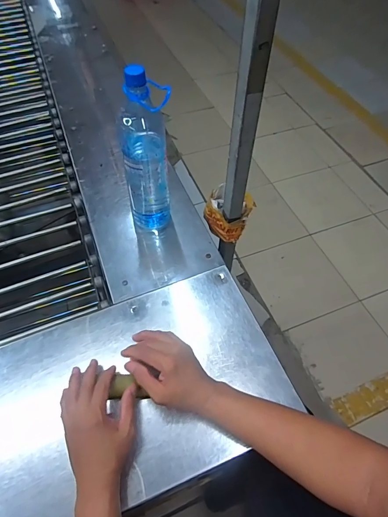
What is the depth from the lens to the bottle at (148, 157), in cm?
60.3
